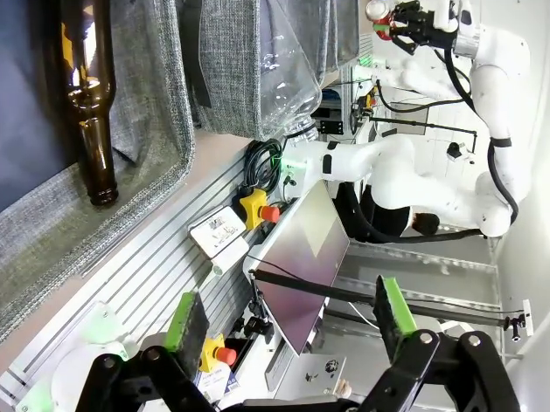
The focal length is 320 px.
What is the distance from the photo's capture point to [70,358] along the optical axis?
356 mm

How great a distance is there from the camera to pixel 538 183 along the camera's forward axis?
251.4cm

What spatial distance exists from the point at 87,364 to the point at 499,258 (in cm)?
417.0

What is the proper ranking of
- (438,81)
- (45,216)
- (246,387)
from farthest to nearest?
(438,81), (246,387), (45,216)

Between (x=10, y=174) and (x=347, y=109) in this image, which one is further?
(x=347, y=109)

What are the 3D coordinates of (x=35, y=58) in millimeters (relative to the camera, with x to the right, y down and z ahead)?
(-180, -112, 170)

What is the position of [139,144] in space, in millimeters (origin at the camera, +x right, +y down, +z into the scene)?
(-126, -58, 274)

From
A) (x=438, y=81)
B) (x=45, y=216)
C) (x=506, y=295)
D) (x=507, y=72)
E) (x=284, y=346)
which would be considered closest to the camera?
(x=45, y=216)

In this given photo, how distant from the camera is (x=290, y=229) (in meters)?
0.963

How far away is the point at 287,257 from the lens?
0.932 metres

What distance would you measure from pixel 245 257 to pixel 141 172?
1.950 feet

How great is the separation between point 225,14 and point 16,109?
0.651 feet

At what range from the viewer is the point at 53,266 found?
164mm

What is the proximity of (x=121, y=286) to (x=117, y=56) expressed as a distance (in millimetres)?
371

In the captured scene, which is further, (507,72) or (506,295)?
(506,295)

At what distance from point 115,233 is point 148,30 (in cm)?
16.4

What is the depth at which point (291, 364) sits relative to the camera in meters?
1.064

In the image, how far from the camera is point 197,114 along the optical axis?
1.139 feet

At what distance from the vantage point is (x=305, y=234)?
103.3 centimetres

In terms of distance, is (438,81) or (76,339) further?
(438,81)

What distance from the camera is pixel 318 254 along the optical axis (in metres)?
1.096

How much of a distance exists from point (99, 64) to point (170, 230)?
41.6cm

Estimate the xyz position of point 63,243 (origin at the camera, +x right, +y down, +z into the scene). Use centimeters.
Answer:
(-16.2, 2.9, 20.4)
